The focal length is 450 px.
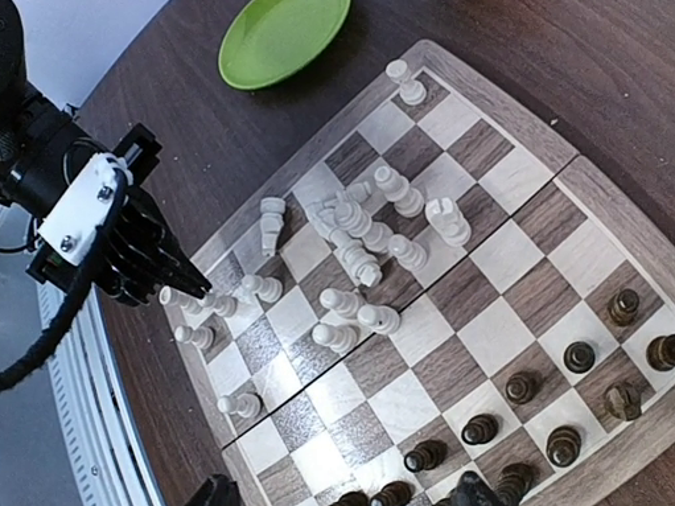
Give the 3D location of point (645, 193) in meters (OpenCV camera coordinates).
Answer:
(0.176, -0.034, 0.213)

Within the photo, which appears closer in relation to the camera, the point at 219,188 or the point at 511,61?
the point at 511,61

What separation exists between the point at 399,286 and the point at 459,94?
0.126 metres

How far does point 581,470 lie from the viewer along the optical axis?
0.174 meters

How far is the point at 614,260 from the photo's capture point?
0.193 meters

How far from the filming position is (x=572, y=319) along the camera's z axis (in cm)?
19.6

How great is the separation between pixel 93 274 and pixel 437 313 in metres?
0.168

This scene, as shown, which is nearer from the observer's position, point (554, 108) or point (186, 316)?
point (554, 108)

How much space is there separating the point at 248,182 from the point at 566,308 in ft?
0.869

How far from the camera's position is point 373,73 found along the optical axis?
13.20 inches

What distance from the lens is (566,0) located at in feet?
0.877

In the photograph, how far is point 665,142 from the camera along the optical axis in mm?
213

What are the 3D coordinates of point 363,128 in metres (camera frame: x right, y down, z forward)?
(0.018, -0.083, 0.292)

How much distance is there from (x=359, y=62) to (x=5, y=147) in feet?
0.883

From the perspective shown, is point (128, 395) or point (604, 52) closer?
point (604, 52)

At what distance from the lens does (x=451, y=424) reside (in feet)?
0.694

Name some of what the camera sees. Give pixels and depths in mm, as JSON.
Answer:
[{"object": "round green plate", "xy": [287, 24], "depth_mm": 397}]

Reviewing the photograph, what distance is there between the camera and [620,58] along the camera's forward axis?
0.238 m
